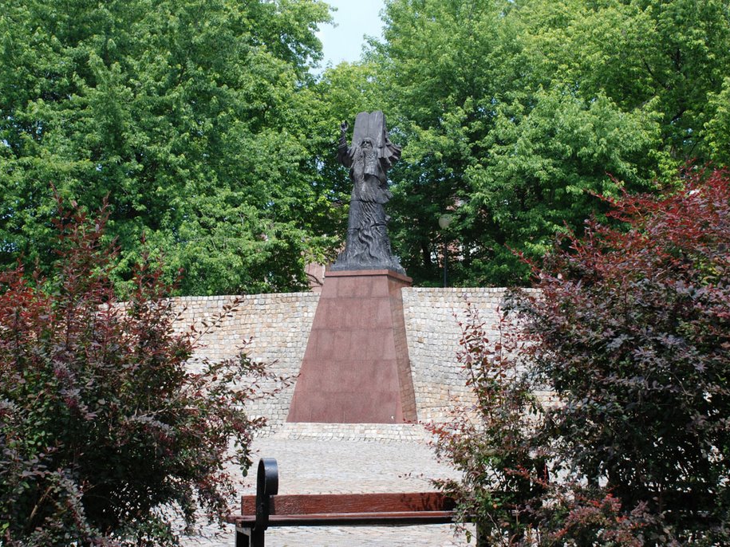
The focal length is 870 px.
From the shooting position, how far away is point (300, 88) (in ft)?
96.9

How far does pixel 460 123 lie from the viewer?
25.5m

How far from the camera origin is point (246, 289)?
23980 mm

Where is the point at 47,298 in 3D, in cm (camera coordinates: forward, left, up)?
(416, 152, -12)

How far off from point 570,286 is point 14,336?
246cm

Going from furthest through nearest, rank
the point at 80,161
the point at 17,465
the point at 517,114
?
the point at 517,114 → the point at 80,161 → the point at 17,465

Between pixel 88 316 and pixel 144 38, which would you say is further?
pixel 144 38

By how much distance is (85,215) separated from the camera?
156 inches

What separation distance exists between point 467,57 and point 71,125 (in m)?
11.5

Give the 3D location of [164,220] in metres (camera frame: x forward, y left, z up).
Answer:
(21.13, 4.87, 1.29)

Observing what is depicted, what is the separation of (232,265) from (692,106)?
13.7 meters

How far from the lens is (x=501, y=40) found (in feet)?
84.6

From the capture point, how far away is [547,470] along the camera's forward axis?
3890 mm

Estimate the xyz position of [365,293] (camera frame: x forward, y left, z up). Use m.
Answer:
(15.20, -0.01, -0.34)

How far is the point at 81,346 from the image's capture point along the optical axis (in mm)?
3721

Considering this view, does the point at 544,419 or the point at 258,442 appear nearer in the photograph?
the point at 544,419

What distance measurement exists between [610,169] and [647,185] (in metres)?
1.55

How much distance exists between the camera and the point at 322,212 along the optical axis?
28.7m

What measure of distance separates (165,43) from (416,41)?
862 centimetres

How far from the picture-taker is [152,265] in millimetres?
5147

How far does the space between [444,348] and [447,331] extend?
15.0 inches

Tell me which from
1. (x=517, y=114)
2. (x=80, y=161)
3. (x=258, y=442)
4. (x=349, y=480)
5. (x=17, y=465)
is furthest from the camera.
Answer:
(x=517, y=114)

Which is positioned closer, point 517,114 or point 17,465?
point 17,465
